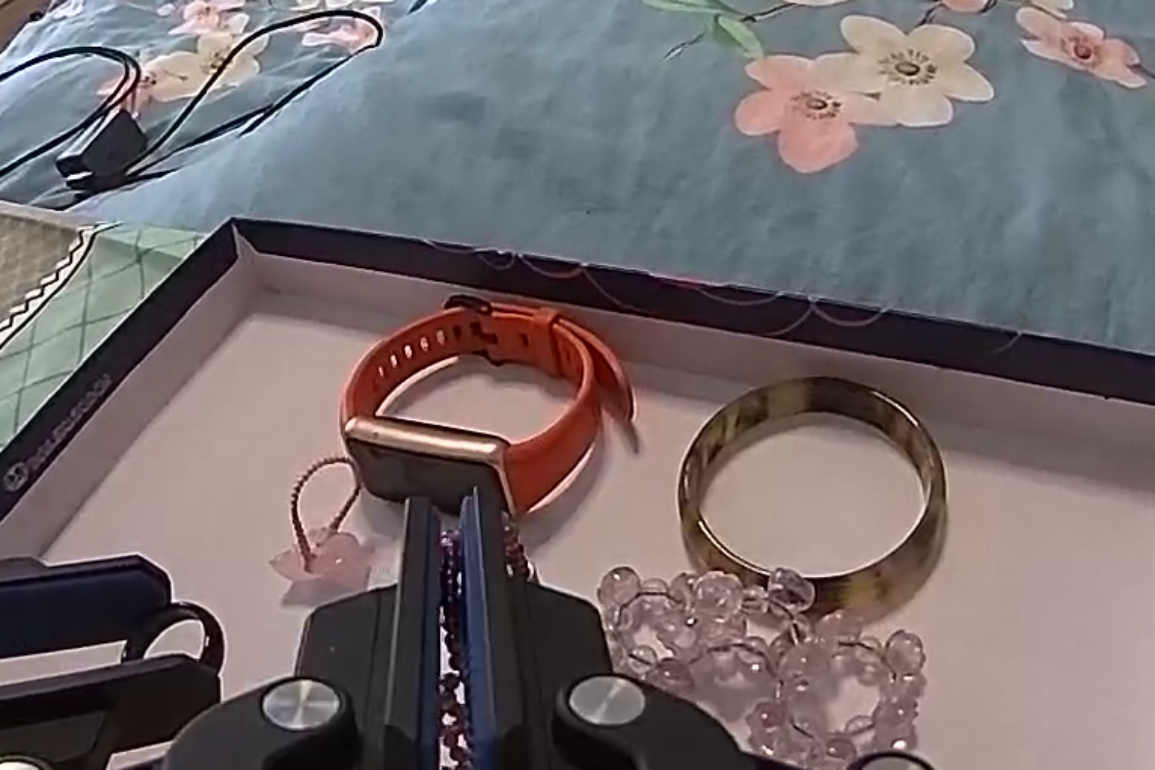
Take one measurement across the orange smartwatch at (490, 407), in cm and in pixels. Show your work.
Real span ≈ 6.8 cm
Opposite edges: (347, 387), (604, 423)
Span in pixels = √((604 - 347)² + (423 - 387)²) = 260 px
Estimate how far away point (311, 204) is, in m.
0.49
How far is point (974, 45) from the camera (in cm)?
43.3
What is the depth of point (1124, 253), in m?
0.31
